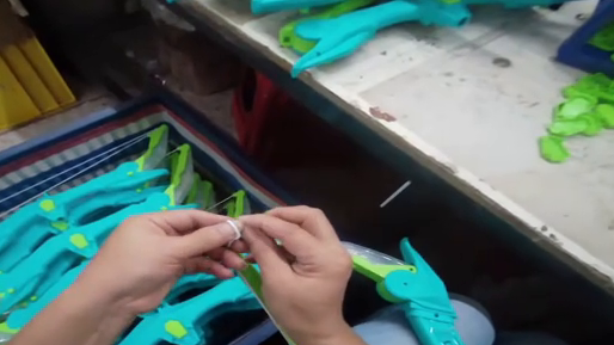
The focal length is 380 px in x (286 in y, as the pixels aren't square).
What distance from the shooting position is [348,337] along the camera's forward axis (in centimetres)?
24.0

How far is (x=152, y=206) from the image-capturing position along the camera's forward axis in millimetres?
676

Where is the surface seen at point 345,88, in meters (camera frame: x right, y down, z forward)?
(0.037, -0.112, 0.461)

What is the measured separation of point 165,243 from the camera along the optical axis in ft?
0.748

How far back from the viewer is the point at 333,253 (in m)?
0.238

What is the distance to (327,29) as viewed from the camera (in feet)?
1.522

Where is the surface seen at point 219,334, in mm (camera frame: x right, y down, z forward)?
(-173, 425, 670)

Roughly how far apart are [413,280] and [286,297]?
23.8cm

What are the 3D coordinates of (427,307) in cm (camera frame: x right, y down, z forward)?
(13.0, 19.3, 39.8)

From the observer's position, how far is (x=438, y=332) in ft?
1.243

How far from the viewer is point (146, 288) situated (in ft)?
0.701

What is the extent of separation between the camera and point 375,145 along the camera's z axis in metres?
0.467

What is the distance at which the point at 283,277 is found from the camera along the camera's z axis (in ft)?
0.772
